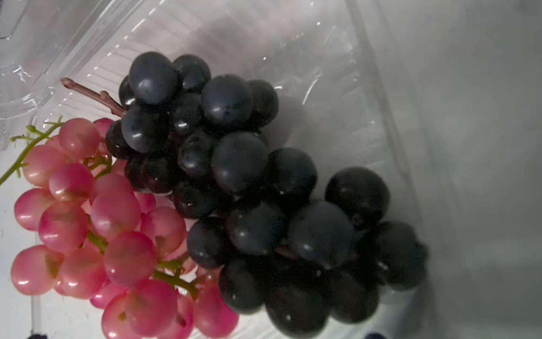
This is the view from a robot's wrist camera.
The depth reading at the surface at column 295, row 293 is 9.5 centimetres.
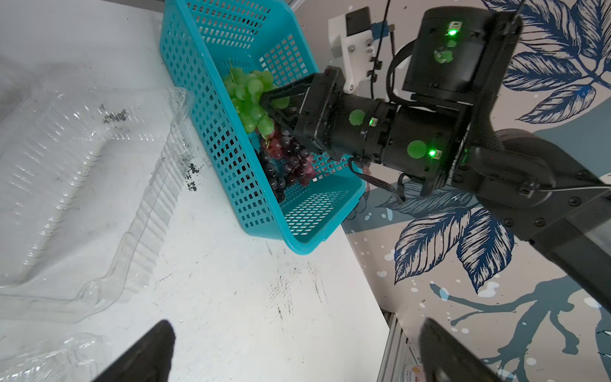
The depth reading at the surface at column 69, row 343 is 19.4 centimetres.
